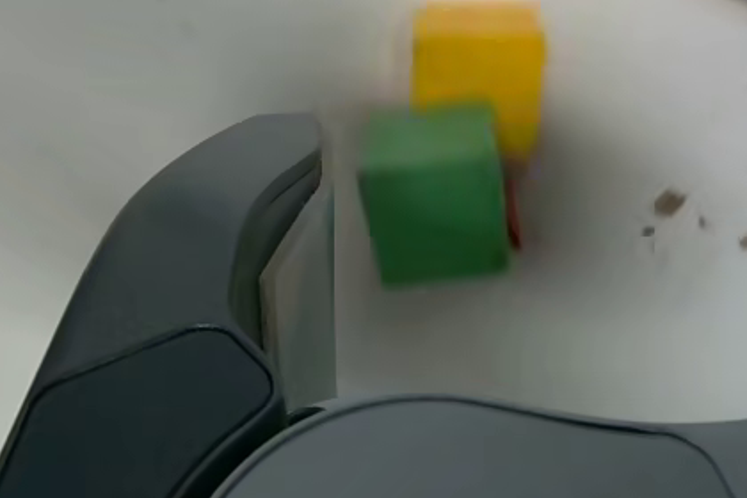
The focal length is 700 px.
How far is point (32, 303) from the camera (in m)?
0.340
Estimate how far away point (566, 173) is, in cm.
27.1
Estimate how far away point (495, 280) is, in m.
0.300
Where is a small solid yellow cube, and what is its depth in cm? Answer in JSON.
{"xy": [477, 59], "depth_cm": 23.0}
